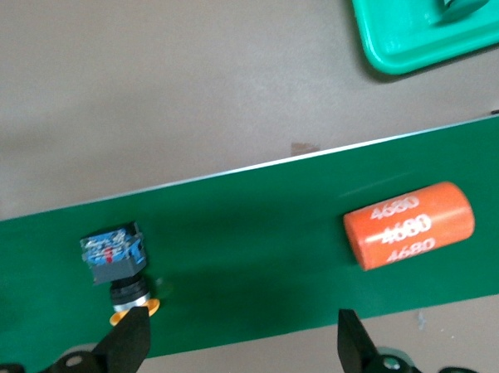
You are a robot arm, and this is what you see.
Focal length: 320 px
The remaining forward travel before the fingers are even with the orange cylinder @ (416, 223) is 7.7 centimeters.
The remaining forward travel before the fingers are even with the green tray @ (404, 35) is 16.3 centimeters.
The orange cylinder @ (416, 223) is positioned to the gripper's right.
